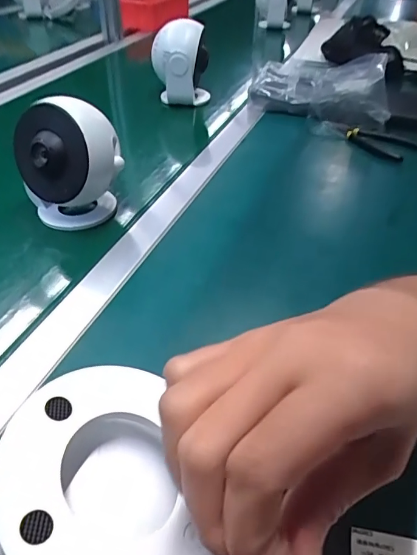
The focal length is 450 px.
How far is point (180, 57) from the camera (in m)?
0.760
